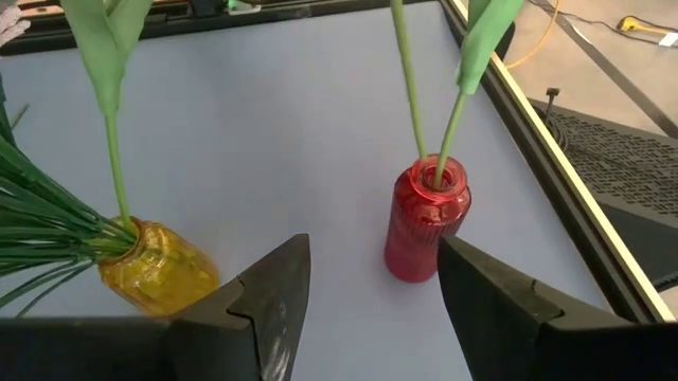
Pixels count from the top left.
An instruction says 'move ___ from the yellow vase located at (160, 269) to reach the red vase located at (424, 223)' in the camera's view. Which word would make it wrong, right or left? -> left
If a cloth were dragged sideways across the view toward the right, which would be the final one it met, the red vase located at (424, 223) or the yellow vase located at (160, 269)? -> the red vase
